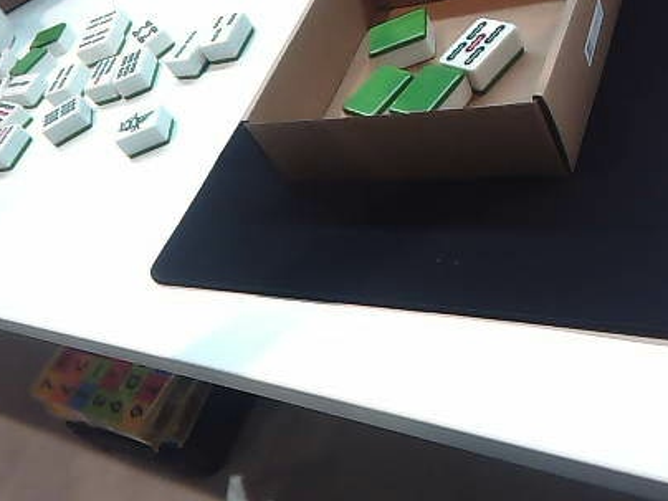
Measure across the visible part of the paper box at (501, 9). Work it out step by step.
True span ≈ 20.8 cm
Opposite edges: (306, 9), (617, 9)
Span in the image = 617 - 306 = 311 px
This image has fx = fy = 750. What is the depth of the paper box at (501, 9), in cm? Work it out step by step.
Distance = focal length · true span / span in the image = 750 · 20.8 / 311 = 50.2 cm
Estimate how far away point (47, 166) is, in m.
0.716
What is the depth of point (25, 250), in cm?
63.5
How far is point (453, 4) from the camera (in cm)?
56.3
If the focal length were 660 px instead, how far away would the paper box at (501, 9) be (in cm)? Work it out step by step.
Distance = focal length · true span / span in the image = 660 · 20.8 / 311 = 44.1 cm
